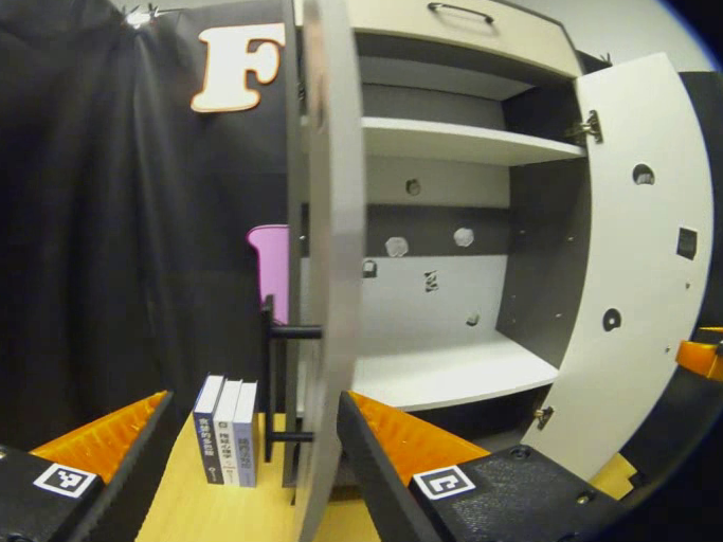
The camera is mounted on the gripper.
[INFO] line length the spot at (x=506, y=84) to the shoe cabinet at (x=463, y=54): 7 inches
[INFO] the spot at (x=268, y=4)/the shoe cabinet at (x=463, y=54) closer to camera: The shoe cabinet at (x=463, y=54)
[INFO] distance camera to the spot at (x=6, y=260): 11 inches
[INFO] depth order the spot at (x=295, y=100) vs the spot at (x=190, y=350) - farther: The spot at (x=190, y=350)
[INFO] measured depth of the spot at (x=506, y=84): 21 inches
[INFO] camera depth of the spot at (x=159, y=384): 31 inches
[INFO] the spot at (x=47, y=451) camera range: 2 inches
